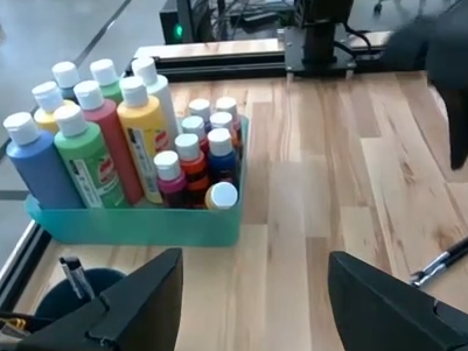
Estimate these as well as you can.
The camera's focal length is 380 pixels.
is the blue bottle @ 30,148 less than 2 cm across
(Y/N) N
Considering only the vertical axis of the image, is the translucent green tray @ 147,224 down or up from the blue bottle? down
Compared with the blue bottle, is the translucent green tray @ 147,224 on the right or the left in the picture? right
